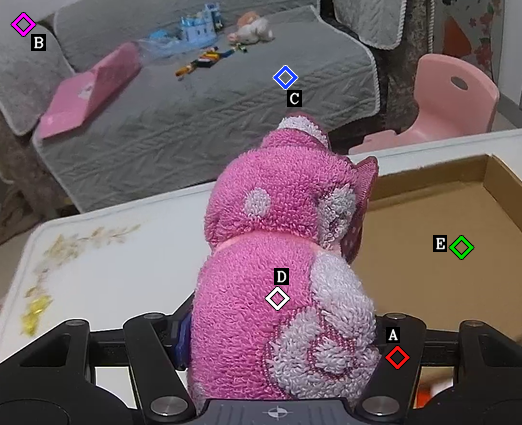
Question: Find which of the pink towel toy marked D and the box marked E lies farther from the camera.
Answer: the box

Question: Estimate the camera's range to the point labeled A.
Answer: 8.0 cm

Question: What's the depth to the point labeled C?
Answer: 100.7 cm

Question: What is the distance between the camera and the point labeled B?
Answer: 128.6 cm

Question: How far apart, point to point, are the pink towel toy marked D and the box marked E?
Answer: 32.4 cm

